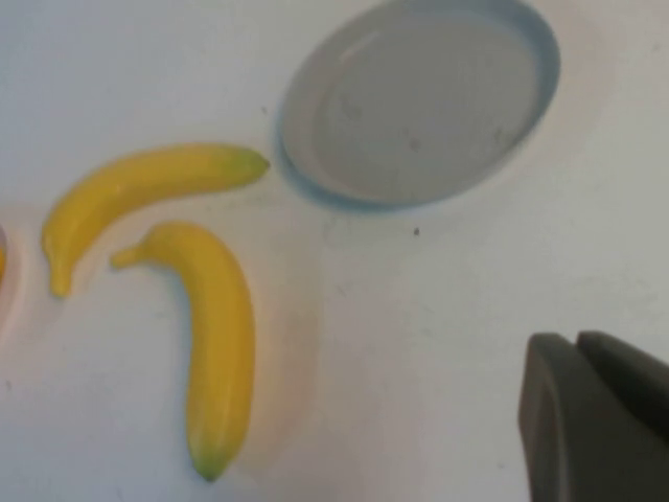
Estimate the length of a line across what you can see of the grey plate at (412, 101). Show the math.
Physical size ~ 18.7 cm
Edges: (286, 101), (549, 101)
Size in pixels = 549 - 286 = 263 px
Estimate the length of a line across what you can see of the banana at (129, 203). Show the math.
Physical size ~ 15.0 cm
Edges: (46, 254), (224, 145)
Size in pixels = sqrt((224 - 46)**2 + (254 - 145)**2) = 209 px
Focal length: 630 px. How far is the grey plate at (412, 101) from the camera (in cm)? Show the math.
Distance from the camera = focal length * physical size / size in pixels = 630 * 18.7 / 263 = 44.8 cm
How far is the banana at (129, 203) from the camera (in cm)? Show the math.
Distance from the camera = focal length * physical size / size in pixels = 630 * 15.0 / 209 = 45.2 cm
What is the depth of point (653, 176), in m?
0.357
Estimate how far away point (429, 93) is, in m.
0.448
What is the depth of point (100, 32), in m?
0.602
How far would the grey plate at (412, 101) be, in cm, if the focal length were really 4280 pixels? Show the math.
Distance from the camera = focal length * physical size / size in pixels = 4280 * 18.7 / 263 = 304.3 cm
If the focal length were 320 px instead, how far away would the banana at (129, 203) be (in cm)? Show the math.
Distance from the camera = focal length * physical size / size in pixels = 320 * 15.0 / 209 = 23.0 cm
